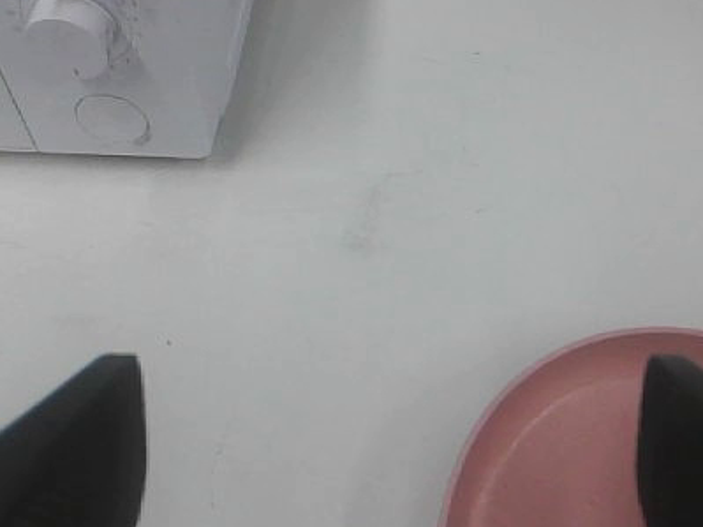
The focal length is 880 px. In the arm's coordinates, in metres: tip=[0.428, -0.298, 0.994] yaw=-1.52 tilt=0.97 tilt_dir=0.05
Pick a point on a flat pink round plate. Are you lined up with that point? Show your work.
Flat pink round plate: pixel (573, 504)
Going straight down, the gripper lands: below the image
Gap right in the image: about 0.079 m
Gap up in the image: about 0.055 m
Image right, in the arm's axes = (cos(yaw), sin(yaw)) = (cos(-1.52), sin(-1.52)) = (0.051, -0.999)
Image up, in the arm's axes = (-sin(yaw), cos(yaw)) = (0.999, 0.051)
Move = gap right * image right + gap up * image up = 0.079 * (0.051, -0.999) + 0.055 * (0.999, 0.051) = (0.059, -0.076) m
Target = tip + move = (0.428, -0.298) + (0.059, -0.076) = (0.487, -0.374) m
Distance to move = sqrt(0.059^2 + (-0.076)^2) = 0.096 m
Lined up (within 0.02 m)? 0.096 >= 0.02, so no
